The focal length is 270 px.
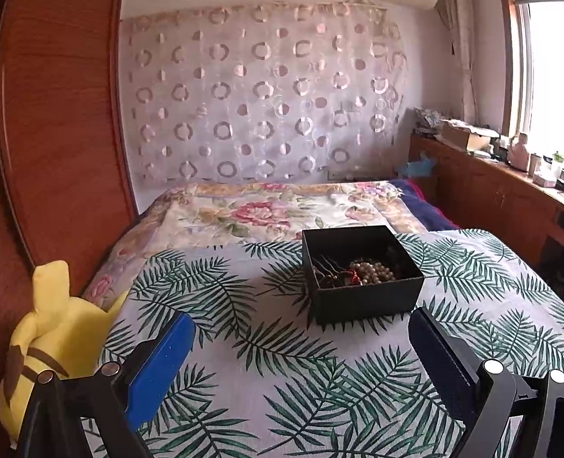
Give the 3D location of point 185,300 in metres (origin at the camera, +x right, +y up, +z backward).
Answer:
(-0.132, -0.095, -0.337)

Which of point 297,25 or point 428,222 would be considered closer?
point 428,222

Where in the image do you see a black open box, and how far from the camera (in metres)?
[368, 304], 0.280 metres

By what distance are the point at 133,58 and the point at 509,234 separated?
2.90 meters

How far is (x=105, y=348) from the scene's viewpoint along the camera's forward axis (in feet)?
0.83

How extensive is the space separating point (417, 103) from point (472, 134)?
743mm

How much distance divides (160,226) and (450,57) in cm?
252.5

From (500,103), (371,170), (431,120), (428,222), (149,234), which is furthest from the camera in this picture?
(371,170)

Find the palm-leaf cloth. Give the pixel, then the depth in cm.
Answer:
(302,397), 21.3 cm

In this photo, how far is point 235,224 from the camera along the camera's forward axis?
3.673 feet

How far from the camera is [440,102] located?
1.92 m

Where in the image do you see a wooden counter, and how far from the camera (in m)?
[520, 184], 0.991 m

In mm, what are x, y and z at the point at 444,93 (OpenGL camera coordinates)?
(1443, 1257, -1881)

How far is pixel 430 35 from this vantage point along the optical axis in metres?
1.63

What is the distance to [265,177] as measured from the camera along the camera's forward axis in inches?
86.17

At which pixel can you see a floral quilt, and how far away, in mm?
(268, 210), 1262 mm

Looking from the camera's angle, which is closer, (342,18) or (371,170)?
(342,18)

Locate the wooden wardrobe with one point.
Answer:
[54,114]

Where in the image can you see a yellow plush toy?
[54, 332]

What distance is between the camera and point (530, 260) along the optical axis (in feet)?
3.09

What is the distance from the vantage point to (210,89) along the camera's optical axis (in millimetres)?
1815

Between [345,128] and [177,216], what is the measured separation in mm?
1522

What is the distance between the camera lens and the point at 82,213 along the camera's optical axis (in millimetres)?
808
